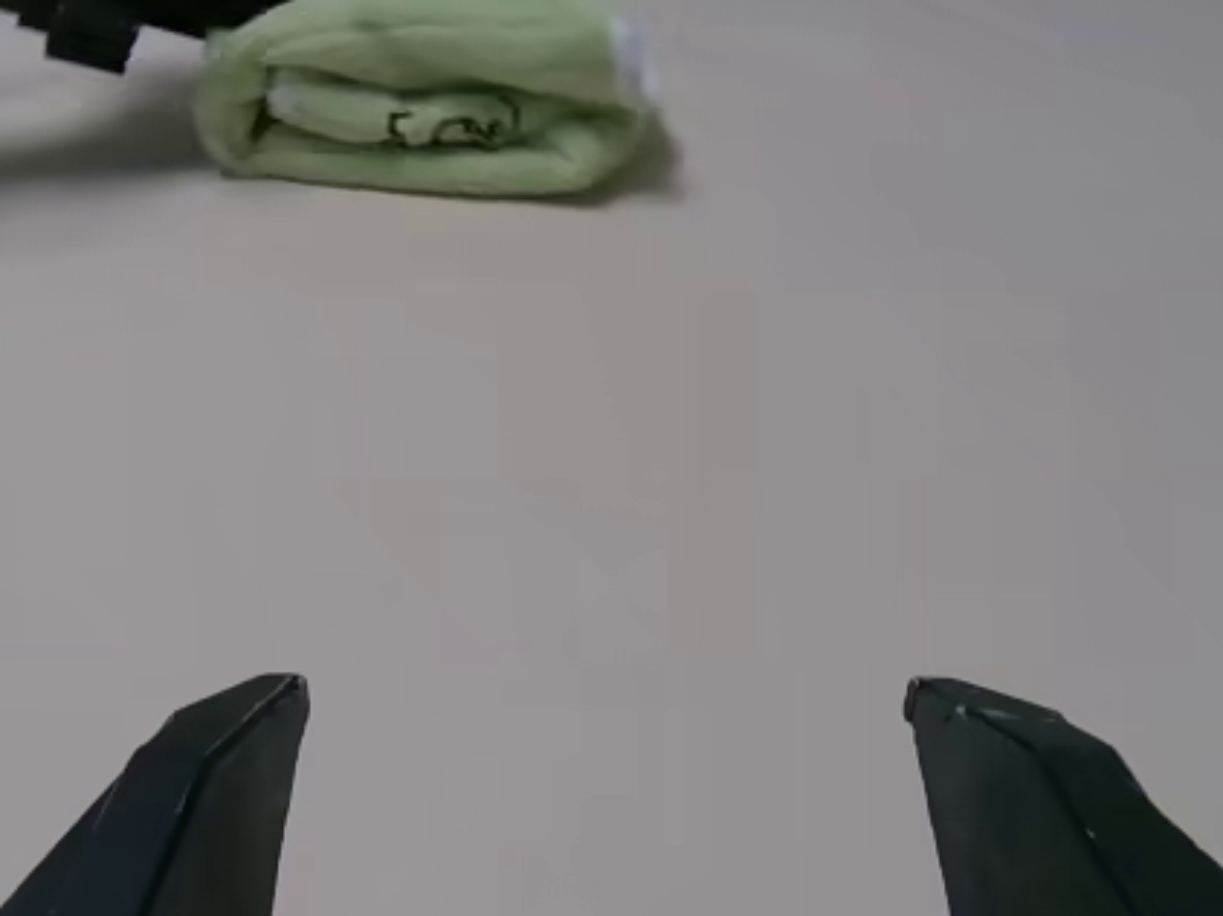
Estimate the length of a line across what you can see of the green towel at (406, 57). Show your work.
Actual size ≈ 14.4 cm
Edges: (215, 38), (648, 82)
Size in pixels = √((648 − 215)² + (82 − 38)²) = 435 px
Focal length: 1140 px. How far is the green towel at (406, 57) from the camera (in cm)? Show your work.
Depth = focal length × actual size ÷ size in pixels = 1140 × 14.4 ÷ 435 = 37.7 cm
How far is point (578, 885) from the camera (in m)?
0.191
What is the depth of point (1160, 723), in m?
0.222
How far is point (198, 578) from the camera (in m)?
0.246
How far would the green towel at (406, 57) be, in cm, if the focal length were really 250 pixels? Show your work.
Depth = focal length × actual size ÷ size in pixels = 250 × 14.4 ÷ 435 = 8.3 cm
